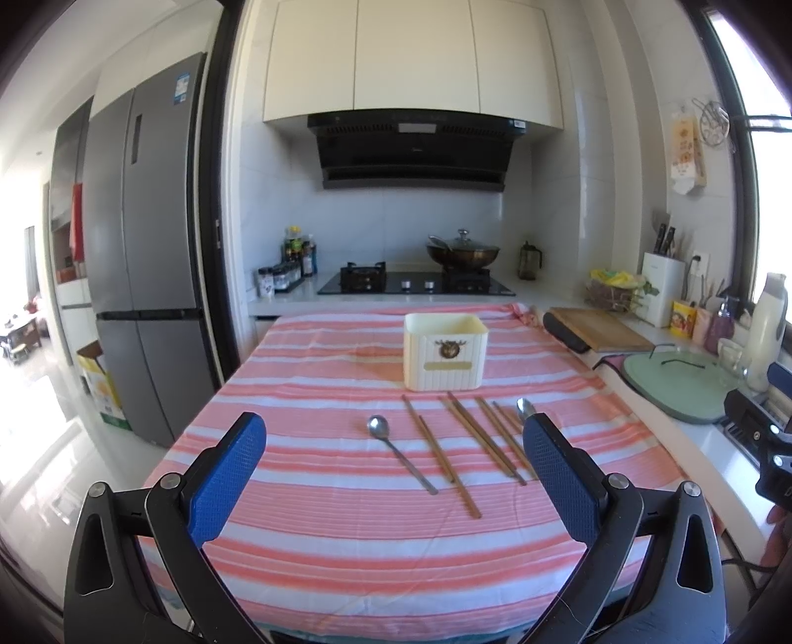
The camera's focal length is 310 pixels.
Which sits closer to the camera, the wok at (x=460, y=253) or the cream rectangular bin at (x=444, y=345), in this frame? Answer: cream rectangular bin
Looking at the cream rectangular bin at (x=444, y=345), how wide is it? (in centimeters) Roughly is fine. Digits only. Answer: 16
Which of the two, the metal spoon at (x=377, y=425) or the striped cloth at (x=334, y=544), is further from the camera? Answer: metal spoon
